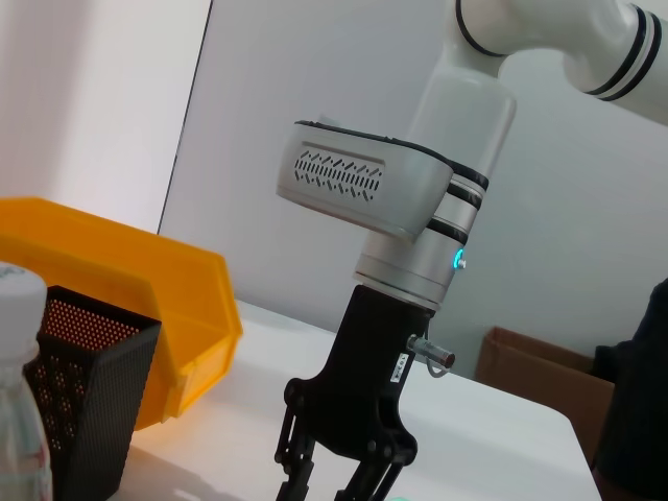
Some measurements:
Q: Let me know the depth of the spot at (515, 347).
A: The spot at (515, 347) sits about 104.1 in away.
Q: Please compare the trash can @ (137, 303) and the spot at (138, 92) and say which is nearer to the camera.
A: The trash can @ (137, 303) is closer to the camera.
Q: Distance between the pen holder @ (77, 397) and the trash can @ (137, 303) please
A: Straight line: 4.3 in.
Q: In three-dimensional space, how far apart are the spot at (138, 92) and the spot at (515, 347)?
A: I'd say 87.1 in.
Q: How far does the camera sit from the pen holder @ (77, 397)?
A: Approximately 12.2 in.
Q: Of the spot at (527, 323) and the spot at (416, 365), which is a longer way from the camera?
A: The spot at (527, 323) is the farther one.
